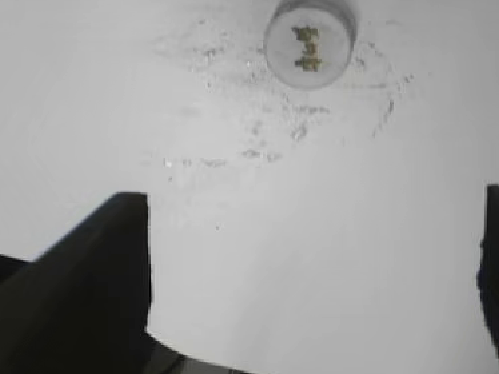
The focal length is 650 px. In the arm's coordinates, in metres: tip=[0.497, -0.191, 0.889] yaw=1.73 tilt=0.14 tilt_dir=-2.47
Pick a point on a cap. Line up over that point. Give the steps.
Cap: at (310, 40)
Going straight down, the gripper lands at: (332, 91)
Offset right in the image ≈ -0.006 m
Offset up in the image ≈ 0.017 m
Image right, in the arm's axes = (cos(yaw), sin(yaw)) = (cos(1.73), sin(1.73)) = (-0.159, 0.987)
Image up, in the arm's axes = (-sin(yaw), cos(yaw)) = (-0.987, -0.159)
Move = offset right × image right + offset up × image up = -0.006 × (-0.159, 0.987) + 0.017 × (-0.987, -0.159) = (-0.016, -0.009) m
Goal = tip + move = (0.497, -0.191) + (-0.016, -0.009) = (0.481, -0.200) m
Length of the move = √((-0.016)² + (-0.009)²) = 0.018 m
Lined up before moving (within 0.02 m)? 0.018 < 0.02, so yes
